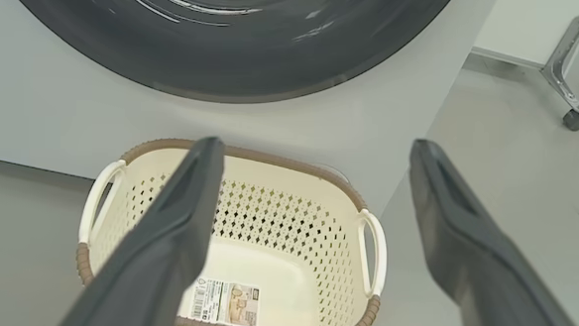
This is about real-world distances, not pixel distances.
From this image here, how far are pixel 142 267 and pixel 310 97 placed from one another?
462 mm

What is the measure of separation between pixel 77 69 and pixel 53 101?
0.059 metres

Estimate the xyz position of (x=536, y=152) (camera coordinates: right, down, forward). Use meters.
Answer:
(0.538, -0.021, 1.022)

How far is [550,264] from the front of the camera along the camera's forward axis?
0.770m

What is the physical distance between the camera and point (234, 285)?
59.7 centimetres

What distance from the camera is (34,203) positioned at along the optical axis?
61.8 cm

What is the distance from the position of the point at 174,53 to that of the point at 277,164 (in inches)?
7.47

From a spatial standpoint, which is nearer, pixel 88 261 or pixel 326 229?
pixel 88 261

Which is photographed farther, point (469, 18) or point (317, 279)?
point (317, 279)

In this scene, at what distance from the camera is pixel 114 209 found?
50.8cm

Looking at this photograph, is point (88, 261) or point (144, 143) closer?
point (88, 261)

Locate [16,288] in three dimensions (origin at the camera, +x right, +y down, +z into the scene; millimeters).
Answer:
(-285, 130, 538)

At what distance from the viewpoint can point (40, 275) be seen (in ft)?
1.822

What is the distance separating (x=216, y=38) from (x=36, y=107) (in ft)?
0.814

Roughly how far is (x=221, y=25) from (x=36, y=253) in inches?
13.37

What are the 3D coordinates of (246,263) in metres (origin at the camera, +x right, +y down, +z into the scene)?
(-0.051, 0.122, 0.625)

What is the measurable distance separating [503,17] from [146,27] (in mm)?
985

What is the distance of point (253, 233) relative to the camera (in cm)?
63.3

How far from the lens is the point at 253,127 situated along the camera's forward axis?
0.562m

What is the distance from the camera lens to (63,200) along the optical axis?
0.633 meters

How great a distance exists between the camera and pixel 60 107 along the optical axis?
55.5cm
